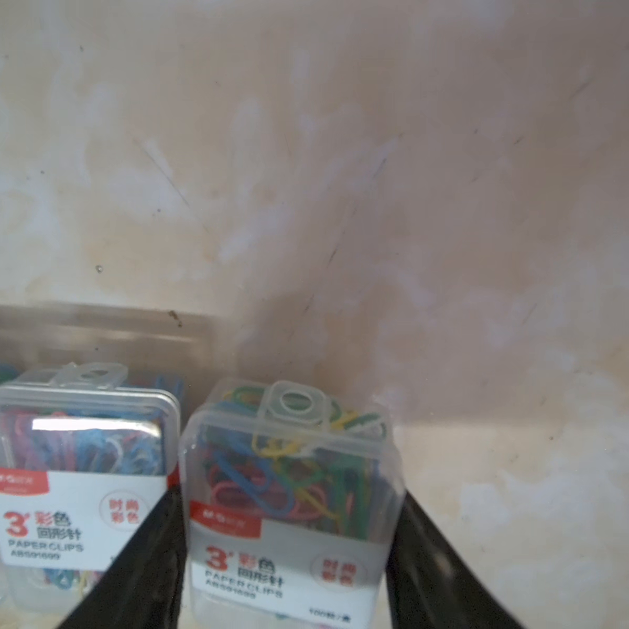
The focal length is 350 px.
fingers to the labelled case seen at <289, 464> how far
2.4 cm
